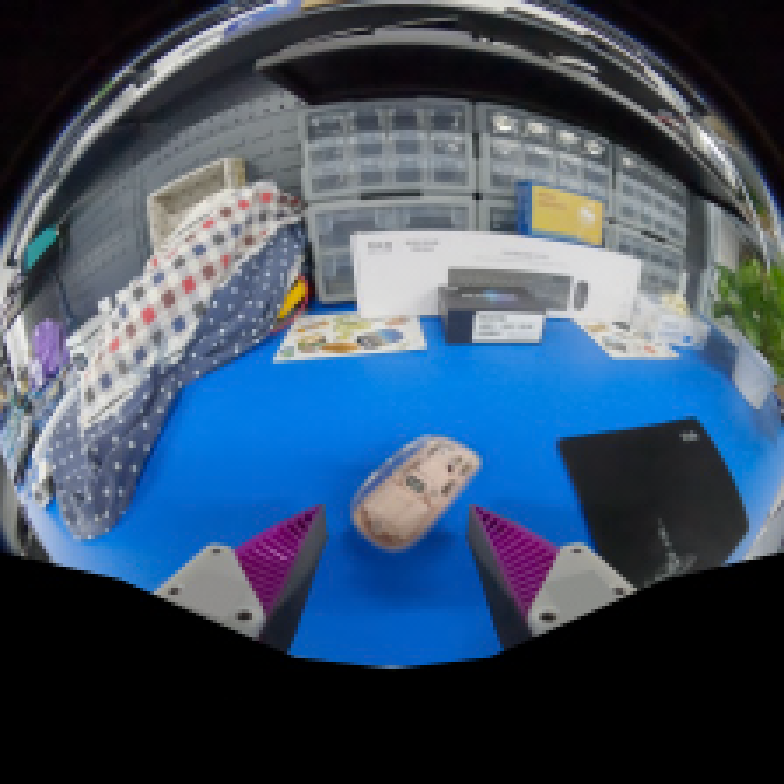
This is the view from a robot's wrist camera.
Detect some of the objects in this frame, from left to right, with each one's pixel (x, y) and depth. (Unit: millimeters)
checkered polka dot cloth: [159, 313], 307 mm
woven basket: [166, 208], 489 mm
clear plastic drawer cabinet: [330, 225], 456 mm
sticker sheet: [337, 334], 459 mm
white product box: [397, 274], 447 mm
clear plastic container: [411, 488], 215 mm
clear plastic drawer cabinet: [421, 145], 371 mm
small black box: [467, 313], 386 mm
yellow box: [544, 211], 370 mm
sticker sheet: [621, 344], 408 mm

